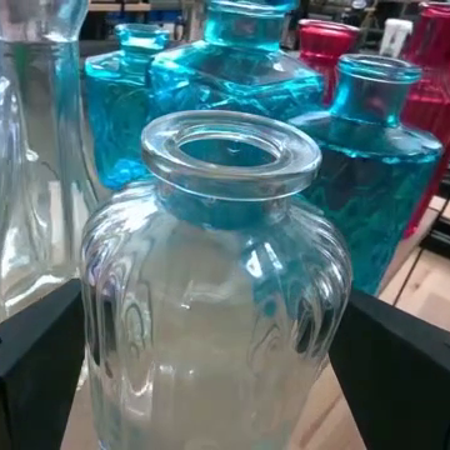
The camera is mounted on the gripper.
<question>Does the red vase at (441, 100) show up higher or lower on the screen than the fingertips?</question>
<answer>higher</answer>
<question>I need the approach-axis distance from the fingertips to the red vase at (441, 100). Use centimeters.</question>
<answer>12.0</answer>
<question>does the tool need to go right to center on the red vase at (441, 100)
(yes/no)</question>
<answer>yes</answer>
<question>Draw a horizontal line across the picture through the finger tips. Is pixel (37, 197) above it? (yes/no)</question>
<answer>yes</answer>
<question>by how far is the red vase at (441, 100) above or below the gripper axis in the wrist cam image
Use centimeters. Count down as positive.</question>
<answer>-4.7</answer>
